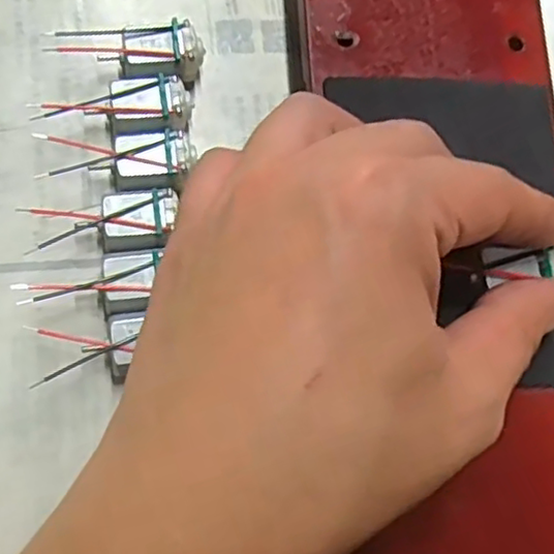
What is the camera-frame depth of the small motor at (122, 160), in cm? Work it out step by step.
Opposite edges: (37, 174), (185, 173)
Actual span across the line of sight ≈ 4.9 cm
Span in pixels = sqrt((185 - 37)^2 + (174 - 173)^2) = 148 px
Focal length ≈ 680 px
Depth = focal length * actual span / span in pixels = 680 * 4.9 / 148 = 22.5 cm
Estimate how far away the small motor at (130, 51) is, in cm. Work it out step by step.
Opposite edges: (44, 49), (203, 62)
Actual span across the line of sight ≈ 5.5 cm
Span in pixels = sqrt((203 - 44)^2 + (62 - 49)^2) = 160 px
Depth = focal length * actual span / span in pixels = 680 * 5.5 / 160 = 23.4 cm
